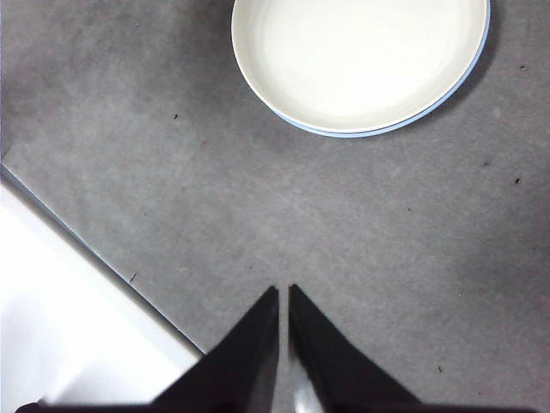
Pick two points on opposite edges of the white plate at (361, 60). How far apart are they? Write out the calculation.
Real size ≈ 18.3 cm
Edges: (240, 69), (473, 69)
Apparent size = 473 - 240 = 233 px
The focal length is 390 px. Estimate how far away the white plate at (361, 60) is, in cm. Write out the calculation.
Depth = focal length * real size / apparent size = 390 * 18.3 / 233 = 30.6 cm
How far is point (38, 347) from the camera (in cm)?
36.9
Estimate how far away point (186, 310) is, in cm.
33.7
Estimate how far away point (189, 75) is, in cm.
38.5
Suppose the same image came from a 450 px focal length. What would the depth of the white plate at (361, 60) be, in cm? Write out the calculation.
Depth = focal length * real size / apparent size = 450 * 18.3 / 233 = 35.3 cm
